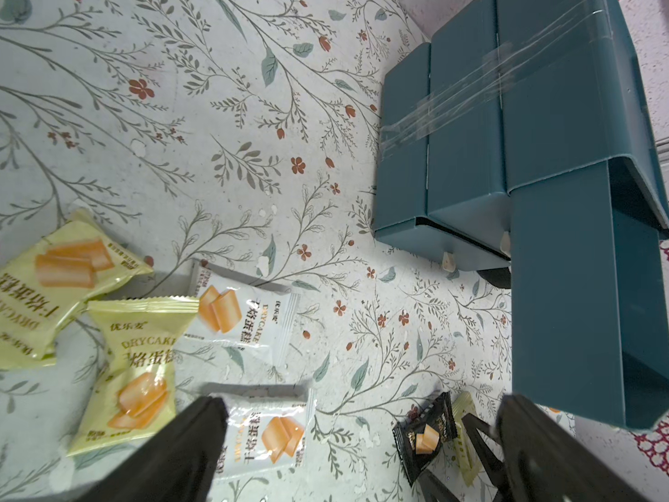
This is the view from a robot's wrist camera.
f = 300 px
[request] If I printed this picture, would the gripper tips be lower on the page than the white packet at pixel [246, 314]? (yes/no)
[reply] Yes.
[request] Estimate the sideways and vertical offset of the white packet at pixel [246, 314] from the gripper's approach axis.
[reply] Left 3.5 inches and down 2.3 inches.
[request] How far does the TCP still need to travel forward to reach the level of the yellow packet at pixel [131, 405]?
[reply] 1.8 inches.
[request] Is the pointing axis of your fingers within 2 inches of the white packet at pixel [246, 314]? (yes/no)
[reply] No.
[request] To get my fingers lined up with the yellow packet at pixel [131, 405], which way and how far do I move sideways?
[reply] Left 5.0 inches.
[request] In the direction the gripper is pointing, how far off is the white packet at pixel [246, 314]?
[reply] 4.5 inches.
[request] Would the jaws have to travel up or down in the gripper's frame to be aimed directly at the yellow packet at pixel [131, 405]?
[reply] Down.
